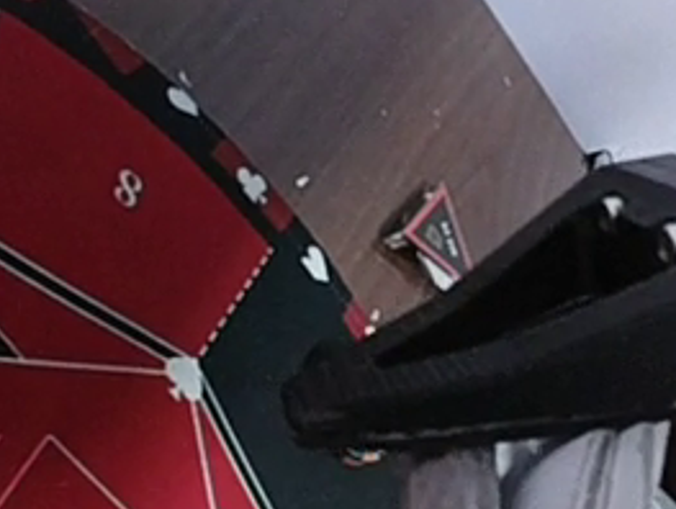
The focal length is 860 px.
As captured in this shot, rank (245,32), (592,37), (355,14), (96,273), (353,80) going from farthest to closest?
(592,37), (355,14), (353,80), (245,32), (96,273)

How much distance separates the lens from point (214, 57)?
1.151ft

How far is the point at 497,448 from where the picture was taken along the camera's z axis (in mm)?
113

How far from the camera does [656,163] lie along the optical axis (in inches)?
6.26

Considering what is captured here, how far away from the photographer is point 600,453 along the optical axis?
4.22 inches

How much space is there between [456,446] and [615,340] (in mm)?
26

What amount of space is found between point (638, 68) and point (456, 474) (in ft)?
2.182

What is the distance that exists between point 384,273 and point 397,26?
18.8 cm

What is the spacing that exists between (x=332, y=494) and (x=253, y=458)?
0.038m

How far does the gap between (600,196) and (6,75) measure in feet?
0.627

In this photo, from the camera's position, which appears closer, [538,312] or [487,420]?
[487,420]

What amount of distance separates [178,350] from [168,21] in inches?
5.53

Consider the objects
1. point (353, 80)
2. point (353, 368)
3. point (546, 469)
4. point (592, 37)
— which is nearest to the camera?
point (546, 469)

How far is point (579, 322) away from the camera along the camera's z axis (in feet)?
0.370

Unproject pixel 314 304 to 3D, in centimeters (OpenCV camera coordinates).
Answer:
(-0.9, 1.9, 33.5)

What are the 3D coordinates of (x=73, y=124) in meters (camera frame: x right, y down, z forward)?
(-0.087, -0.041, 0.272)

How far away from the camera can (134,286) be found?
267 millimetres

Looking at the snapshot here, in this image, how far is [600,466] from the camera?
106mm

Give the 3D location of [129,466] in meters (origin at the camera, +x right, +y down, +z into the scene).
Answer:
(-0.060, 0.060, 0.238)

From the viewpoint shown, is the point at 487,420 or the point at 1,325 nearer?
the point at 487,420

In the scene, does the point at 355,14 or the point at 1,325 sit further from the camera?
the point at 355,14

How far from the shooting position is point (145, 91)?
30.6 centimetres

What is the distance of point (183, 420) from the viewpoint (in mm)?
261
